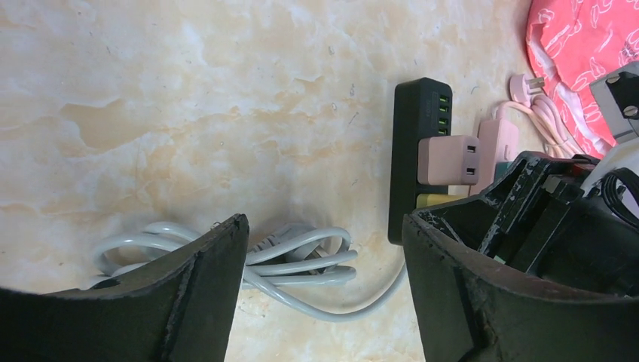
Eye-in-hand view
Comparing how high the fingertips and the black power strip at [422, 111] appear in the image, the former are lower.
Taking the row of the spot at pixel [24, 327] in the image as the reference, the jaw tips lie above it.
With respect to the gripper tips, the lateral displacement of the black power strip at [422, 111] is 8.8 cm to the right.
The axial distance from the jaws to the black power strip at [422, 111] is 15.6 cm.
